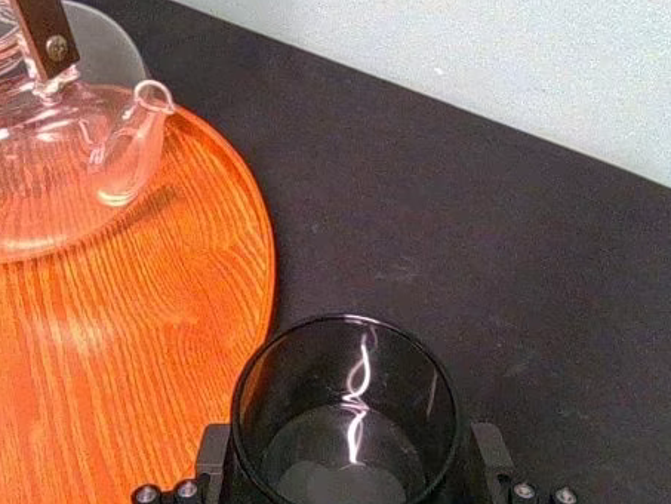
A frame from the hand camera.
Q: does the camera sit more than 60cm from the surface at 28,224
A: no
Q: How far does the surface at 553,97 lie from the point of view of this shot? Use centimetres.
A: 33.3cm
Q: What's the as-the-crow-flies distance from the surface at 282,372 to the surface at 80,140? Use centimetres.
A: 13.9cm
Q: Camera distance of the surface at 624,105? Use centimetres.
A: 31.2cm
